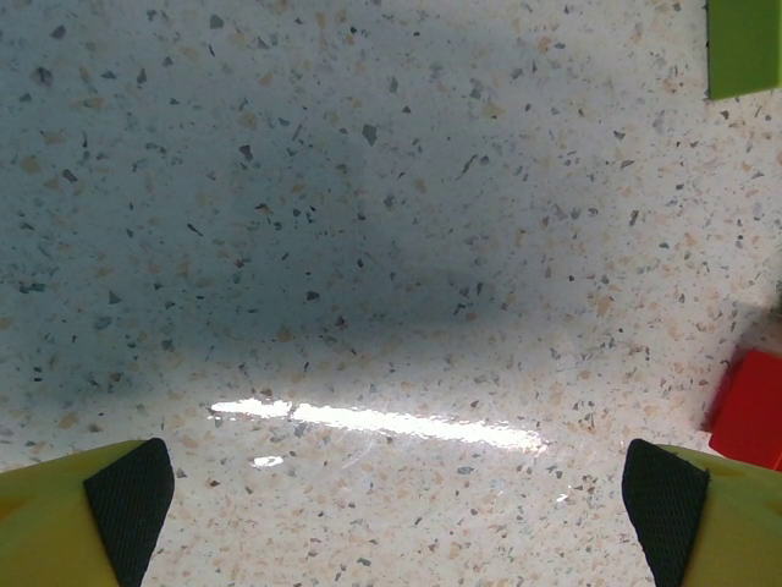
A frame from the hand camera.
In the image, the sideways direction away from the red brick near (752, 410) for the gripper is left.
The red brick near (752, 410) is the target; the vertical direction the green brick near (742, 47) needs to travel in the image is down.
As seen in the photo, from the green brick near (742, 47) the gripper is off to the left.
